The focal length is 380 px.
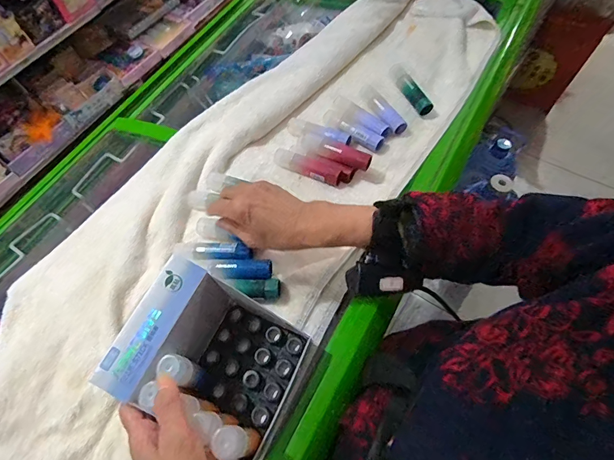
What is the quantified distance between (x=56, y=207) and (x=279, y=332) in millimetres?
509

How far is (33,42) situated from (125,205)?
1.271 metres

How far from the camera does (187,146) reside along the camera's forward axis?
56.2 cm

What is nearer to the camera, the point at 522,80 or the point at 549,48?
the point at 549,48

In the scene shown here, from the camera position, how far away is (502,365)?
0.236 meters

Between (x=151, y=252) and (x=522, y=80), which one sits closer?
(x=151, y=252)

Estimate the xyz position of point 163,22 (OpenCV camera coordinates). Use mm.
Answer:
(-719, -1040, 1809)

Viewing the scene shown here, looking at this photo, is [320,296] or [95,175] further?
[95,175]

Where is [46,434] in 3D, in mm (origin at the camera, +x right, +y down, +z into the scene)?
(-262, 204, 373)

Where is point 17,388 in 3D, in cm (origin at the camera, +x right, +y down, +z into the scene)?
(-30.2, 16.5, 38.3)

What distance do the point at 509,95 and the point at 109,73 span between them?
6.071 ft

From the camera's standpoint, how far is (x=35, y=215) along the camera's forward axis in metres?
0.635

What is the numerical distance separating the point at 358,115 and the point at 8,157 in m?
1.577

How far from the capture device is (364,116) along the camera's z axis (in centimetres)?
56.9

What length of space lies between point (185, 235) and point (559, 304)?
1.307 feet

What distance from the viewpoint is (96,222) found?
514 mm

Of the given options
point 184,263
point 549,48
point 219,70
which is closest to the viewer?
point 184,263

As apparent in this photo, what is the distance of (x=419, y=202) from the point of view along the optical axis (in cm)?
36.5

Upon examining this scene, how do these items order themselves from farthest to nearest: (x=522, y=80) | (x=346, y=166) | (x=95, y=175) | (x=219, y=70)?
(x=522, y=80), (x=219, y=70), (x=95, y=175), (x=346, y=166)

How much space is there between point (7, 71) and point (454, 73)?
1509 mm

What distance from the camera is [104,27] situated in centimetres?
165.6

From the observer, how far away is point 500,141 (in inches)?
50.99

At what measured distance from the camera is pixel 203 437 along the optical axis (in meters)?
0.294
